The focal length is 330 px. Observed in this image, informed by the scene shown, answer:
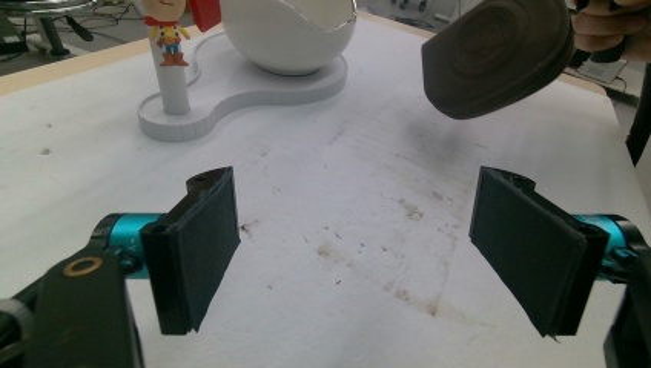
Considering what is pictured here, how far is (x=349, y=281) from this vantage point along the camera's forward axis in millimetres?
183

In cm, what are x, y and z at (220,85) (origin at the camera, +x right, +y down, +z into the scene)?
(-9.5, -9.0, 30.5)

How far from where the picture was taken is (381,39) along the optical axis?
52.9cm

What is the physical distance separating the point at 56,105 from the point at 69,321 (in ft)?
0.97

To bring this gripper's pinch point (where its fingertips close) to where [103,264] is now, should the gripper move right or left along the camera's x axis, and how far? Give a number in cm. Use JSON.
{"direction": "left", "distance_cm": 5.3}

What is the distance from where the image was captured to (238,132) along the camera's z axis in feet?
0.91

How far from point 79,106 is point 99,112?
19mm

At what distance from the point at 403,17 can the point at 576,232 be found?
3374mm

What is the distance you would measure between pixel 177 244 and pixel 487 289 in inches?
7.26

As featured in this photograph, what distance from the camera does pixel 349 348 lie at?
0.507ft

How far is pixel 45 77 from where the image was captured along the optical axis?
0.30m

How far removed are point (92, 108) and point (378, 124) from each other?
24.9 centimetres

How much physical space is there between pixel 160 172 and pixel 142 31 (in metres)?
2.09

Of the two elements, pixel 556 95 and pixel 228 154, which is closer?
pixel 228 154

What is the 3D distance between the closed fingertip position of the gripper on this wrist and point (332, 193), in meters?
0.12

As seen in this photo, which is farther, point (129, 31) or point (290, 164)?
point (129, 31)

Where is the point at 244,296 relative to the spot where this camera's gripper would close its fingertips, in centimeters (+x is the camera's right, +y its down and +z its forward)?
(-5.0, 5.0, 5.4)

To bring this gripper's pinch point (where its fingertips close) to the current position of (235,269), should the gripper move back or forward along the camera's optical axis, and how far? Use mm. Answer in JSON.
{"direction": "forward", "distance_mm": 65}

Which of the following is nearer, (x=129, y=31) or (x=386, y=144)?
(x=386, y=144)

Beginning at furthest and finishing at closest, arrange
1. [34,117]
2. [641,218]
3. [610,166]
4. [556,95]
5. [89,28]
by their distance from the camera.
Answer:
[89,28] → [556,95] → [610,166] → [641,218] → [34,117]

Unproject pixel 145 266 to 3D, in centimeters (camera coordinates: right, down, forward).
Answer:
(-4.0, 1.9, 7.4)

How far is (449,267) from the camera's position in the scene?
201mm

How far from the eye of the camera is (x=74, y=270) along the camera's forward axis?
0.06 m

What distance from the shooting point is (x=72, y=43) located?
4.510ft

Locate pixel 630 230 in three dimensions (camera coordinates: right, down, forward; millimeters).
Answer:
(69, 11, 74)

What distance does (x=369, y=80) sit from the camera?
1.320 feet

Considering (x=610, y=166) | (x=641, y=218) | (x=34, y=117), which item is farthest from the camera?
(x=610, y=166)
